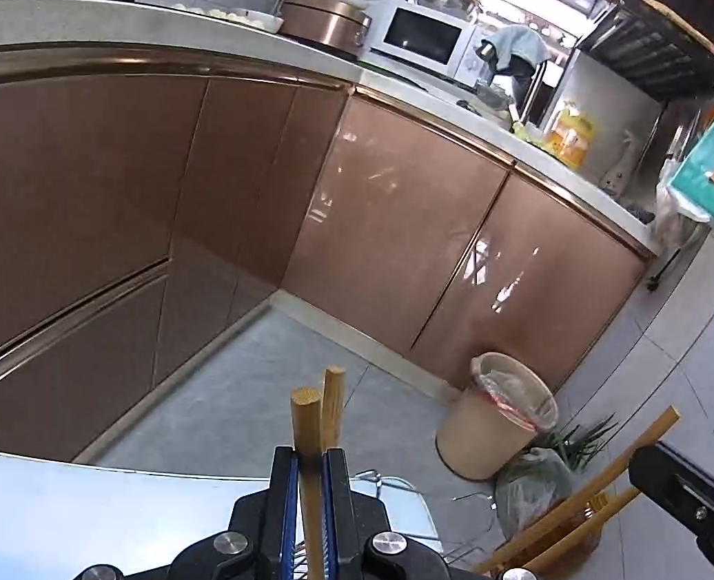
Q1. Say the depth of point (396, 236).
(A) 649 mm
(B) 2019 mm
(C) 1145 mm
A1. (C)

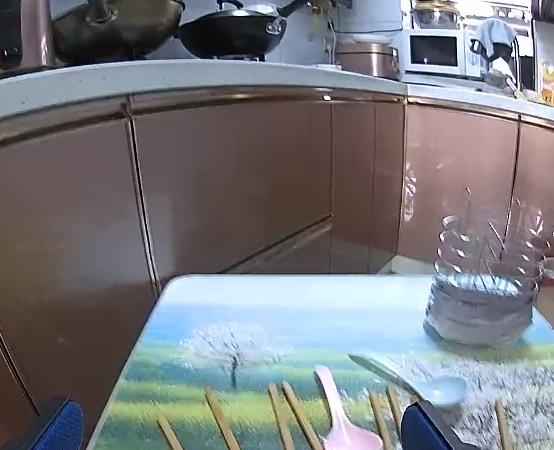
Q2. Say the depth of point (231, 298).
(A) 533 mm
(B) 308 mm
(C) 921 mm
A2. (A)

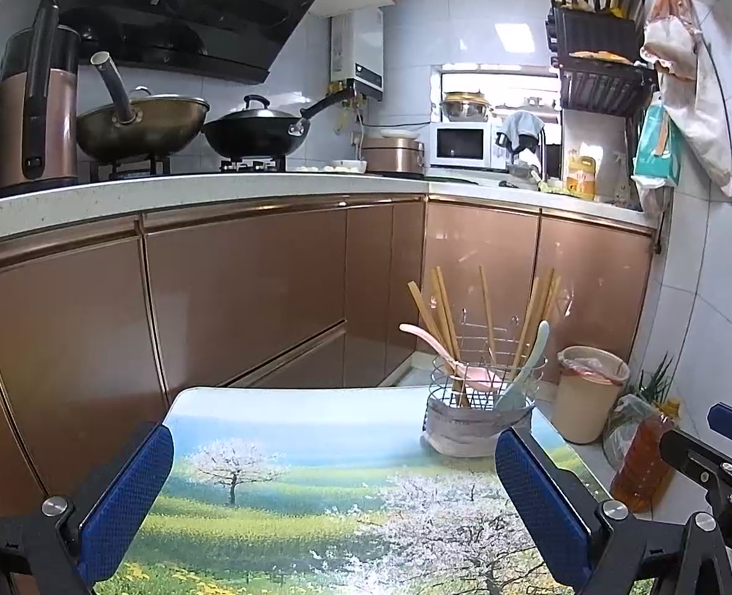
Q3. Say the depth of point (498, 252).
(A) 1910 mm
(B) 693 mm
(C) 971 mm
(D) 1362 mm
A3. (D)

